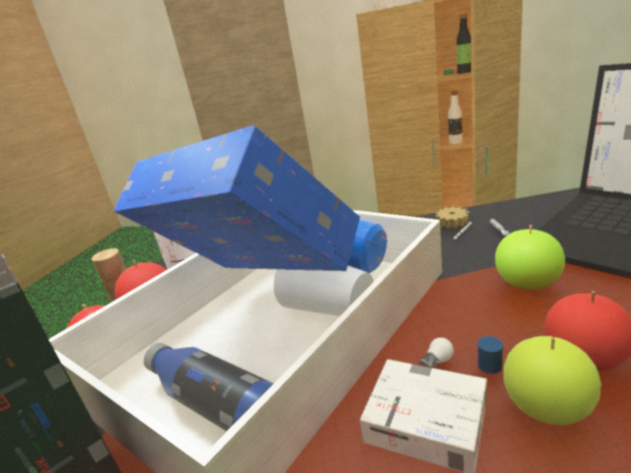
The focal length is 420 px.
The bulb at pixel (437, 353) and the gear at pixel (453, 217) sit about 32 centimetres from each other.
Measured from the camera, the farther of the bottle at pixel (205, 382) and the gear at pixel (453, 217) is the gear.
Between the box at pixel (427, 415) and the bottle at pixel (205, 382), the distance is 19 centimetres.
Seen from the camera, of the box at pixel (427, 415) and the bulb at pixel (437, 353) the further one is the bulb.
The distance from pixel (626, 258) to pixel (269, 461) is 46 centimetres.
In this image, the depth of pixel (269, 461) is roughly 32 centimetres.
